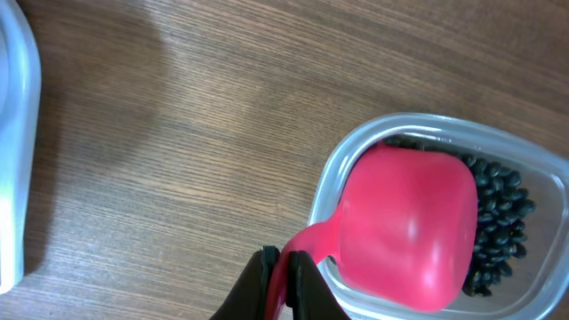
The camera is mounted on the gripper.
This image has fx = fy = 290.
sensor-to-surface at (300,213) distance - 228 millimeters
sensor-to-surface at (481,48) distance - 220 millimeters
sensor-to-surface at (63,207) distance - 210 millimeters
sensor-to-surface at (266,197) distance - 223 millimeters
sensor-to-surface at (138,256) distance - 222 millimeters
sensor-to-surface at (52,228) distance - 212 millimeters
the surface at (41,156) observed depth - 203 millimeters
